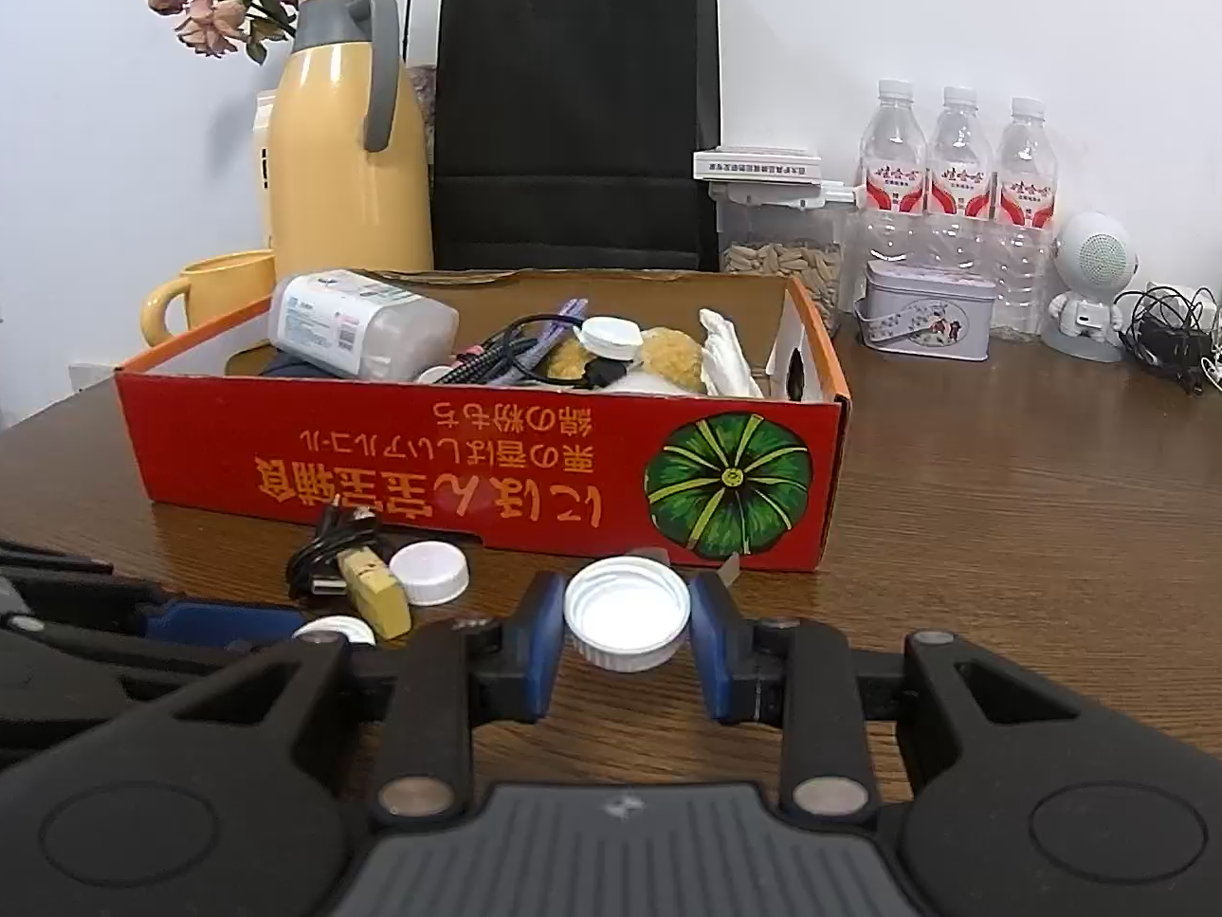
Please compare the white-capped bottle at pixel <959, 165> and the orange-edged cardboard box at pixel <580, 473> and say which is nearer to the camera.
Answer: orange-edged cardboard box
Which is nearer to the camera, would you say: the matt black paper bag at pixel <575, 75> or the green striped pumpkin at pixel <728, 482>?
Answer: green striped pumpkin
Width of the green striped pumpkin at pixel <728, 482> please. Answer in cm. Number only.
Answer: 6.0
